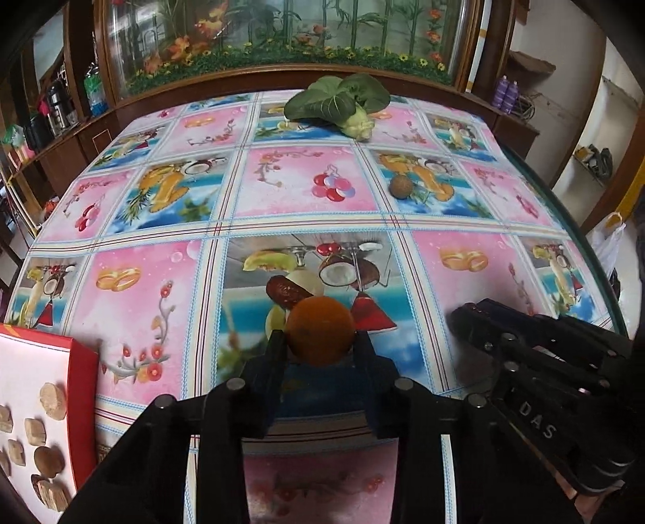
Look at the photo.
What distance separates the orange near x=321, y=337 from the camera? Around 10.7 cm.
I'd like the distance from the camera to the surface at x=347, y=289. Around 15.6 cm.
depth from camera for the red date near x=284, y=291 Around 14.8 cm.
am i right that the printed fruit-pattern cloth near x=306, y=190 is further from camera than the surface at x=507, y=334 Yes.
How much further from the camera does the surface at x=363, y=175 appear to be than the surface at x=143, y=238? Around 6.0 cm.
